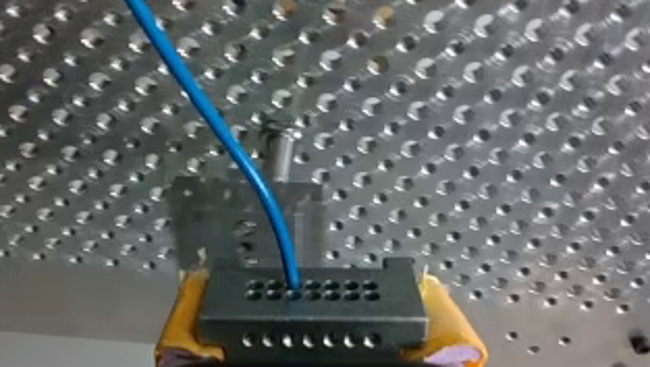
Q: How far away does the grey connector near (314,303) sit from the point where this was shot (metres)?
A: 0.113 metres.
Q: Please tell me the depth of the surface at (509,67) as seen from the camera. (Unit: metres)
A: 0.265 metres.
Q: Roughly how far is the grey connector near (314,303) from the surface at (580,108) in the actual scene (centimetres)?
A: 20.7 centimetres.
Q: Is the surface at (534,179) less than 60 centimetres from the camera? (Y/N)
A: Y.
